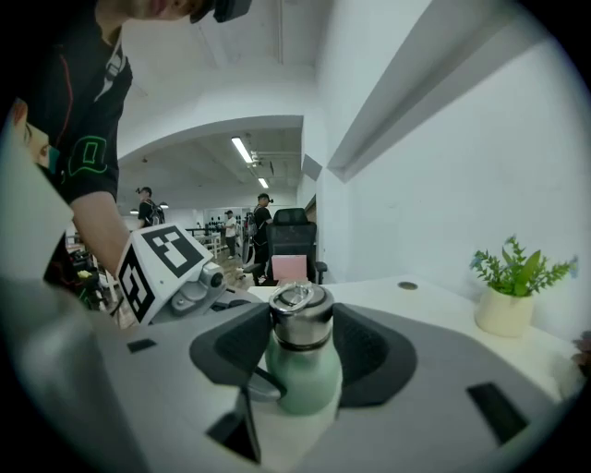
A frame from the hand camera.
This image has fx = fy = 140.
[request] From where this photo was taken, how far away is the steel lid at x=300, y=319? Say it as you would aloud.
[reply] Ten centimetres
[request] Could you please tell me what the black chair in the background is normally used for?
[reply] It is normally used for sitting on, such as while working at a desk.
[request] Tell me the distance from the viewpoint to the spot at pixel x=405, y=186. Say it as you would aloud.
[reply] Forty-nine centimetres
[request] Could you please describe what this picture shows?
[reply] A gripper's dark fingers are around a light green bottle with a metallic top on a white table, with a potted plant to the right, a person in a dark shirt to the left, and an office chair and other people in the background.
